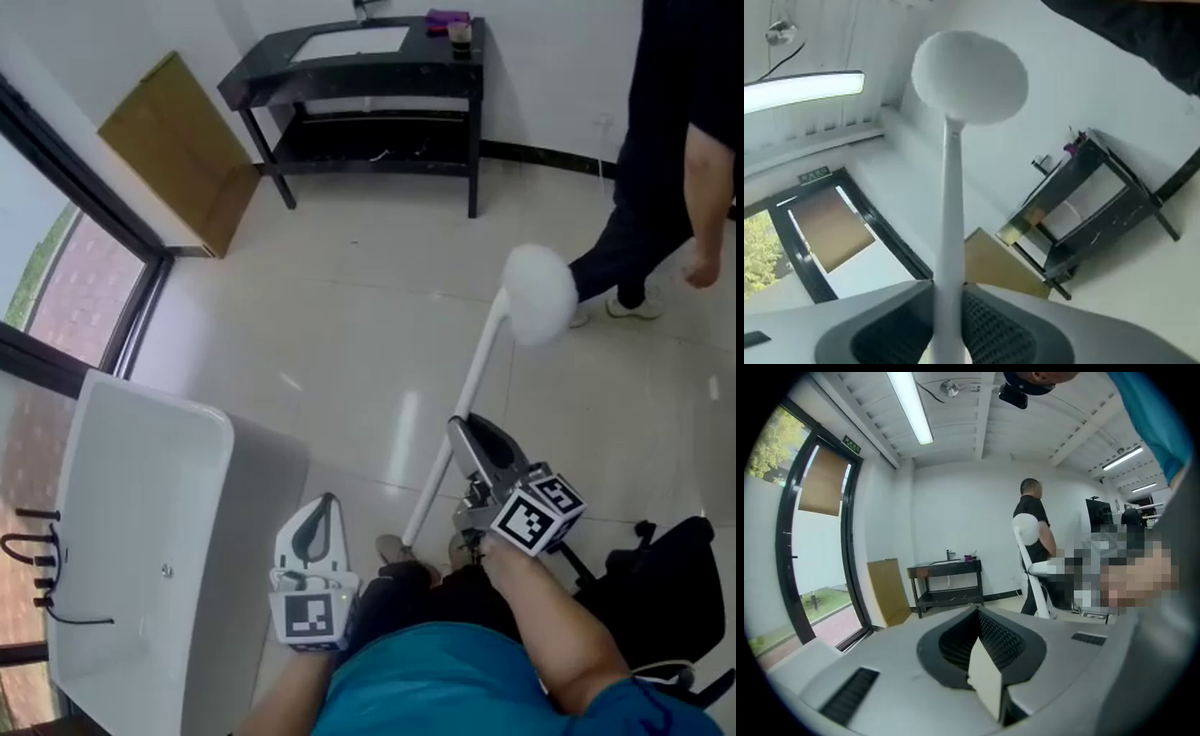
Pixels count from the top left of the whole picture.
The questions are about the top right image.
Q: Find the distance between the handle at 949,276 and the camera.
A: Approximately 10.6 centimeters
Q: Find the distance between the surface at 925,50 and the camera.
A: Approximately 13.8 centimeters
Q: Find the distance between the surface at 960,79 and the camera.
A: Approximately 13.6 centimeters
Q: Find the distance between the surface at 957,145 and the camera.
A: Approximately 15.1 centimeters
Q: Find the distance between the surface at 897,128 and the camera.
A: Approximately 222.6 centimeters
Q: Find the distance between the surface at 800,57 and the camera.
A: Approximately 111.5 centimeters
